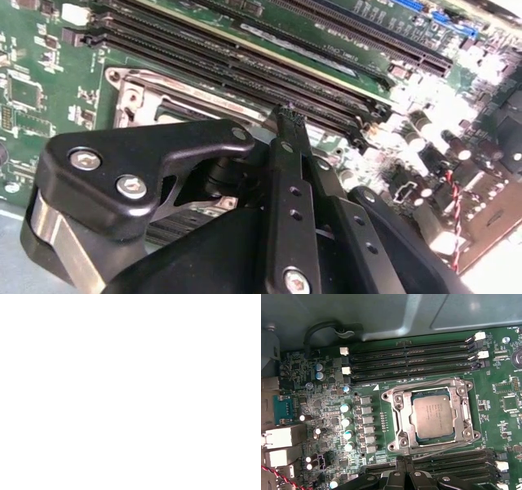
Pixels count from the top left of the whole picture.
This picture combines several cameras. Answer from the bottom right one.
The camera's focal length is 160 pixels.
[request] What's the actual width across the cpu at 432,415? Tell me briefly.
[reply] To grasp the cpu at 432,415, the gripper must open about 43 millimetres.
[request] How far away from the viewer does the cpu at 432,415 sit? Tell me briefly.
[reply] The cpu at 432,415 has a depth from the camera of 169 millimetres.
